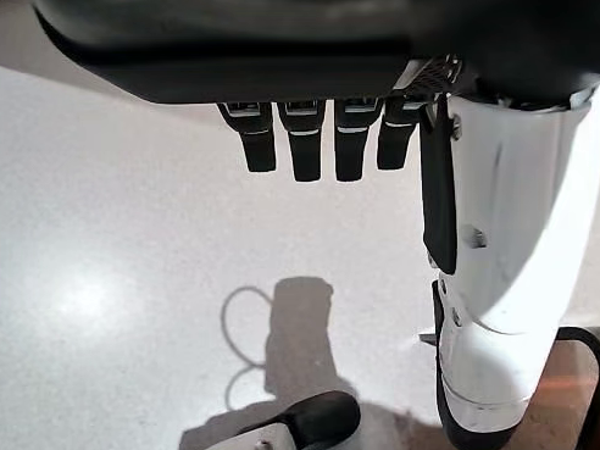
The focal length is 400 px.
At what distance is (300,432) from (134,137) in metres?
0.602

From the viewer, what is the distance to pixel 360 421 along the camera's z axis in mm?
585

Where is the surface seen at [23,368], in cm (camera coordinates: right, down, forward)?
(-39.4, 20.5, 60.7)

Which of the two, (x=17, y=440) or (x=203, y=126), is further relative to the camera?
(x=203, y=126)

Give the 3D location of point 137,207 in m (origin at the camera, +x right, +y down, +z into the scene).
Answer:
(-0.286, -0.031, 0.721)

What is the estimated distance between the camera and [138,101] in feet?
2.711

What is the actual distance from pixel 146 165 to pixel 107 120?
139 millimetres

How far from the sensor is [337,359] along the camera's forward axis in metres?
0.621

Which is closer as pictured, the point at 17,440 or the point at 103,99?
the point at 17,440

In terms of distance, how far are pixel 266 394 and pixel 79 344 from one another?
287 millimetres

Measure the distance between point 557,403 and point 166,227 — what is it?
69.3cm

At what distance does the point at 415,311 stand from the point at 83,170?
0.645m

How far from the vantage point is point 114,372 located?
0.607m

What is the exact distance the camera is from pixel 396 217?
0.736m

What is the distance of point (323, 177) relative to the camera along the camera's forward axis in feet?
2.522

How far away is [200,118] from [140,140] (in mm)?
122

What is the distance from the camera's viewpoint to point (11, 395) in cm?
59.2

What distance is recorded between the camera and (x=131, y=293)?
2.152 ft

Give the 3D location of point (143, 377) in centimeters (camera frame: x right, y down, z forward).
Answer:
(-22.5, 22.0, 60.5)

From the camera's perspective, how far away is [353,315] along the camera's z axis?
2.141ft
